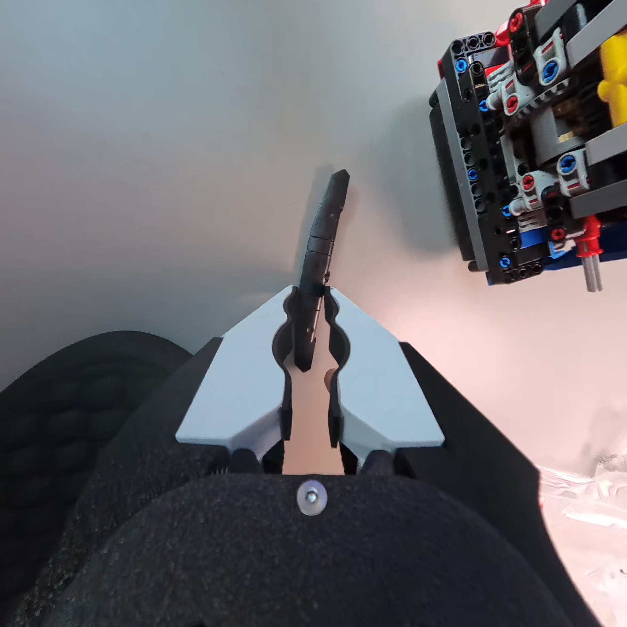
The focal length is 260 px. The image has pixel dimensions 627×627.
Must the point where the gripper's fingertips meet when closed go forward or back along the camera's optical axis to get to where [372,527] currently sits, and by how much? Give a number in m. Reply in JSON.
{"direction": "back", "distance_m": 0.107}

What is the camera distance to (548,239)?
136 millimetres

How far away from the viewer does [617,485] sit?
0.232m

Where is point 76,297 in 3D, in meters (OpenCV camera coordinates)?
(-0.117, -0.008, 0.129)

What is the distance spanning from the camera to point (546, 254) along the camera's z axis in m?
0.138

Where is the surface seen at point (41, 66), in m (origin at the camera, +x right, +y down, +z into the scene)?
(-0.115, -0.105, 0.112)

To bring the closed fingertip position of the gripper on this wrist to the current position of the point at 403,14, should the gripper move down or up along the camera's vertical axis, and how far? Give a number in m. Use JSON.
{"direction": "up", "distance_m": 0.148}

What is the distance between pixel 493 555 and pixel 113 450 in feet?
0.257

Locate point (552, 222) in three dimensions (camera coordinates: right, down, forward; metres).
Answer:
(0.099, -0.038, 0.109)

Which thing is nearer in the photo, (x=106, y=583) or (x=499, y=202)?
(x=106, y=583)

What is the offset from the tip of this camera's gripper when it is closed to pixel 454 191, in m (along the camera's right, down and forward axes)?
(0.085, -0.059, 0.006)

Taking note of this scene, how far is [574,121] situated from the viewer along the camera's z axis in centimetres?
10.0

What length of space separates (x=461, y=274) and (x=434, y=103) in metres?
0.103

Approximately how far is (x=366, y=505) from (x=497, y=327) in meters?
0.198

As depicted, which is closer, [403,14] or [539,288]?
[403,14]

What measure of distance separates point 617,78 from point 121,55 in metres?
0.186

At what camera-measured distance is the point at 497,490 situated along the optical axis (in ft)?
0.178

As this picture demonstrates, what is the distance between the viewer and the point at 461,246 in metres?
0.166

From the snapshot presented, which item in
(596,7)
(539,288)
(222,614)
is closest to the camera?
(222,614)

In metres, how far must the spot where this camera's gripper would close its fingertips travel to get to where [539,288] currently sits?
0.178

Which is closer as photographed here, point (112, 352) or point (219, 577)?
point (219, 577)

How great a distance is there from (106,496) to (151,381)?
8.4cm

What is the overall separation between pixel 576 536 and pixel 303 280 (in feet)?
1.031

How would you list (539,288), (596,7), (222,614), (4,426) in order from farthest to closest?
(539,288) → (4,426) → (596,7) → (222,614)

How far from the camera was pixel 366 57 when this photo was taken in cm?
14.2

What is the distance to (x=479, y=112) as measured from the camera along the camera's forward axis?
121 mm

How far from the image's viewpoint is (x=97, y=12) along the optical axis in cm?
11.3
